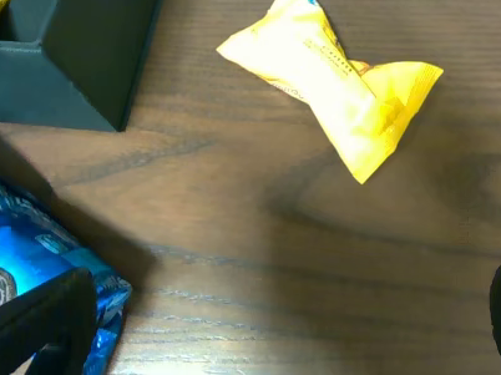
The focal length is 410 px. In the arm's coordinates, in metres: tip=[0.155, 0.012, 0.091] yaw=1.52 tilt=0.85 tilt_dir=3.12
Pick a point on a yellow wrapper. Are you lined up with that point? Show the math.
Yellow wrapper: at (363, 99)
Where the gripper would land if lowered vertically: (292, 313)
Offset right in the picture ≈ 0.032 m
Offset up in the picture ≈ 0.090 m
Picture right, in the arm's axes = (cos(yaw), sin(yaw)) = (cos(1.52), sin(1.52)) = (0.051, 0.999)
Picture up, in the arm's axes = (-sin(yaw), cos(yaw)) = (-0.999, 0.051)
Move = offset right · picture right + offset up · picture up = 0.032 · (0.051, 0.999) + 0.090 · (-0.999, 0.051) = (-0.088, 0.037) m
New position = tip + move = (0.155, 0.012) + (-0.088, 0.037) = (0.067, 0.049) m
Length of the move = √((-0.088)² + 0.037²) = 0.095 m
Lined up (within 0.02 m)? 0.095 ≥ 0.02, so no
